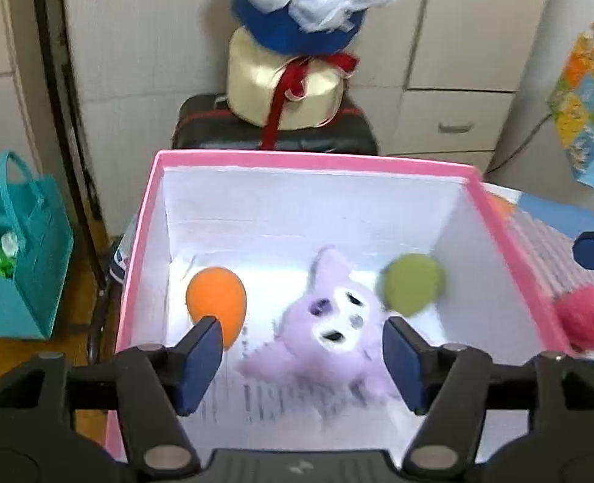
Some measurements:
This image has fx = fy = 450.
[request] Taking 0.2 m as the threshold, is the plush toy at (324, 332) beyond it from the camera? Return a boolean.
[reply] True
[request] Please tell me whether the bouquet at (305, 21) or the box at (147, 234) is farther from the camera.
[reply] The bouquet.
